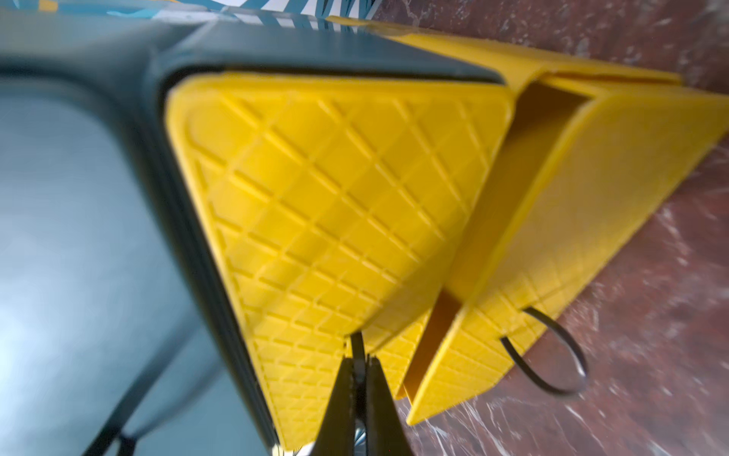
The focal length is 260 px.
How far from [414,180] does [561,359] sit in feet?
0.477

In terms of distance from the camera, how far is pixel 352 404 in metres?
0.071

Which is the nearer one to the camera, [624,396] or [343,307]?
[343,307]

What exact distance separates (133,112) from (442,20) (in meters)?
0.215

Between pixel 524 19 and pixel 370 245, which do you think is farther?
pixel 524 19

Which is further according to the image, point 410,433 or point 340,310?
point 410,433

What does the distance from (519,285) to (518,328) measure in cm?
4.2

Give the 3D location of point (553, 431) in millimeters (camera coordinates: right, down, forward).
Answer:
(113, 112, 148)

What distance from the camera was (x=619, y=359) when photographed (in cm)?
11.3

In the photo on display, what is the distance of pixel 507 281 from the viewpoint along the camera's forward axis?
89 millimetres

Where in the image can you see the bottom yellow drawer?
(572,197)

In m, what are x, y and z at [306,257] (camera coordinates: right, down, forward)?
(-0.013, 0.008, 0.064)

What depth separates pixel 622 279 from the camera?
108 mm

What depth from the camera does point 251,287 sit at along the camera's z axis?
63mm

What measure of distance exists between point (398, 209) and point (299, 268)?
29 mm

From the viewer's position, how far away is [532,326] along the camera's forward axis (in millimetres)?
126

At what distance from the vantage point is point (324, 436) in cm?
6.2

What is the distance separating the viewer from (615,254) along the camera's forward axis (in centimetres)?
10.9
